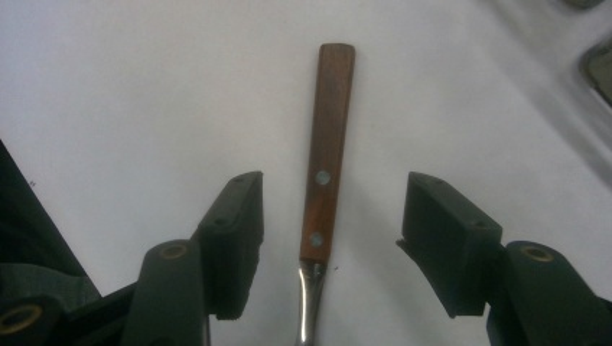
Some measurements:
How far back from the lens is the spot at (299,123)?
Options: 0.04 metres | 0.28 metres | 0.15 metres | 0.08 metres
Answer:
0.15 metres
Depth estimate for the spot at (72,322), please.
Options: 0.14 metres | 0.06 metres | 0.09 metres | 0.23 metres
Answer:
0.06 metres
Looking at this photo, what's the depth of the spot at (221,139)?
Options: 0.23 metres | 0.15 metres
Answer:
0.15 metres
